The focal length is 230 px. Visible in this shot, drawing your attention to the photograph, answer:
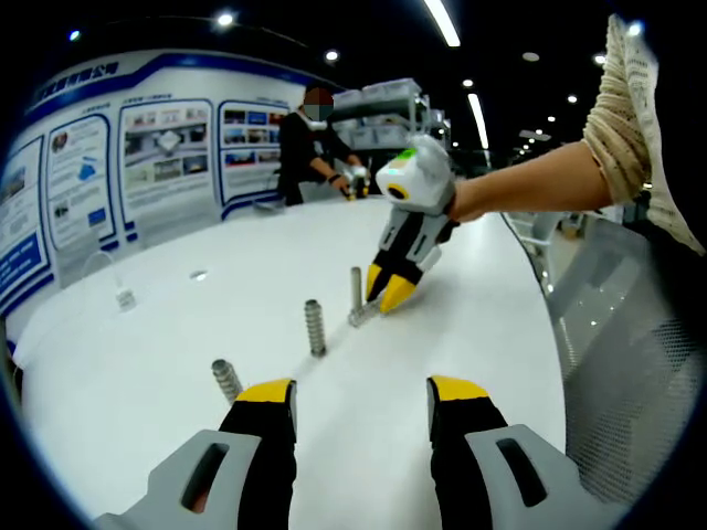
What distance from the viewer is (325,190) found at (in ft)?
5.407

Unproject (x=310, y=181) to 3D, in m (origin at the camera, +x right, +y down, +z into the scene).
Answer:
(-0.276, -0.544, 1.348)

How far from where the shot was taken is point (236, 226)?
2.738 feet

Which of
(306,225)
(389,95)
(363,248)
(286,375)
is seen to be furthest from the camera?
(389,95)

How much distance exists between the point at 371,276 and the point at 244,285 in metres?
0.215

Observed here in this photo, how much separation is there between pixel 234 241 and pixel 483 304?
2.129ft

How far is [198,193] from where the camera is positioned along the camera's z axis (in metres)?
1.665

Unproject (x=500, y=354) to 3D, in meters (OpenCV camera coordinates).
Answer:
(0.146, 0.085, 0.193)

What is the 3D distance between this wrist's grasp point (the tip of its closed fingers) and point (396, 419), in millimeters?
65

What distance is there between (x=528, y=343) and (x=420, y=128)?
283.7 centimetres

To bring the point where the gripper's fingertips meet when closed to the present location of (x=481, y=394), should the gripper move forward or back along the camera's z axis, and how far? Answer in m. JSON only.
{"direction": "back", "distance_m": 0.037}

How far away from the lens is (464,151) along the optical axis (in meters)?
4.001

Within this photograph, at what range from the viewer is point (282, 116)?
2.179 m

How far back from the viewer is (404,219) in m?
0.284

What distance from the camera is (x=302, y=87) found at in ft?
7.411

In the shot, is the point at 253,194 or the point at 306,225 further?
the point at 253,194

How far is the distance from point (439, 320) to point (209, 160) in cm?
225.9

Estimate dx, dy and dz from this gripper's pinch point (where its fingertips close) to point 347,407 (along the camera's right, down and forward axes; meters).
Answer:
(-0.010, 0.047, 0.042)

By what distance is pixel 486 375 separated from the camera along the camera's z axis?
0.173m

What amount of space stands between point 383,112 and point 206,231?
8.186 feet

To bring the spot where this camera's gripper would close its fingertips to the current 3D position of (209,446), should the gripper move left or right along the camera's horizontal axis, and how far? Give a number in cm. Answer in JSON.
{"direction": "left", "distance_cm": 4.9}

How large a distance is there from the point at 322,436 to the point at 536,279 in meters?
0.419

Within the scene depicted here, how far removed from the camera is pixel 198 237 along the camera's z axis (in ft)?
2.389

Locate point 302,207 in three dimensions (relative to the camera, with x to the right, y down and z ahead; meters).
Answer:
(-0.299, -0.351, 1.244)

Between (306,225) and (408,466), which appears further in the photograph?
(306,225)

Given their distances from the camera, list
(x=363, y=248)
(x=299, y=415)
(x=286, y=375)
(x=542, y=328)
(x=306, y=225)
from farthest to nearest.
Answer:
(x=306, y=225)
(x=363, y=248)
(x=542, y=328)
(x=286, y=375)
(x=299, y=415)

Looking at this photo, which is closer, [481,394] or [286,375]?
[481,394]
